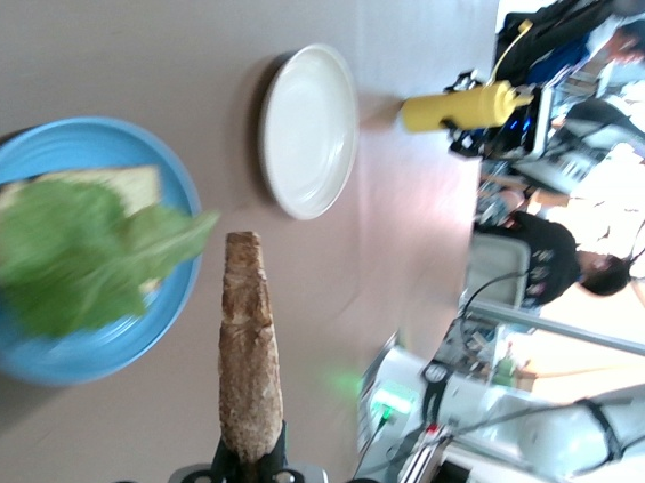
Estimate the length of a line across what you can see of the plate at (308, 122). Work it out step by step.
Actual size: about 20.5 cm
Opposite edges: (308, 46), (308, 218)
Apparent size = 218 - 46 = 172 px
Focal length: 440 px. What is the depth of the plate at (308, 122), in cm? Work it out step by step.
Depth = focal length * actual size / apparent size = 440 * 20.5 / 172 = 52.4 cm
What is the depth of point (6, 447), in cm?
33.6
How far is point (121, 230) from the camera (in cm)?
31.6
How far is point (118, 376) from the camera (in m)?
0.410
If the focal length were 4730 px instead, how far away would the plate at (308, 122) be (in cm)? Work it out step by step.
Depth = focal length * actual size / apparent size = 4730 * 20.5 / 172 = 563.8 cm
